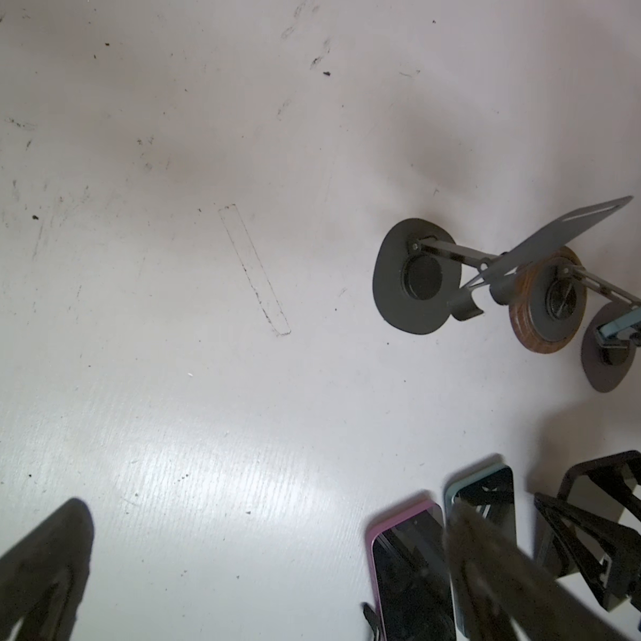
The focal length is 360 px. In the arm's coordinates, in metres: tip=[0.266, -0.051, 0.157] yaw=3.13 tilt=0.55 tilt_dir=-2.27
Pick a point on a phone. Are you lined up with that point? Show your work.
Phone: at (482, 488)
Where the gripper would land: (187, 391)
Gap right in the image ~ 0.249 m
Gap up in the image ~ -0.100 m
Image right, in the arm's axes = (cos(yaw), sin(yaw)) = (cos(3.13), sin(3.13)) = (-1.000, 0.012)
Image up, in the arm's axes = (-sin(yaw), cos(yaw)) = (-0.012, -1.000)
Move = gap right * image right + gap up * image up = 0.249 * (-1.000, 0.012) + (-0.100) * (-0.012, -1.000) = (-0.248, 0.103) m
New position = tip + move = (0.266, -0.051) + (-0.248, 0.103) = (0.018, 0.052) m
Length of the move = sqrt((-0.248)**2 + 0.103**2) = 0.269 m
Lined up (within 0.02 m)? 0.269 >= 0.02, so no
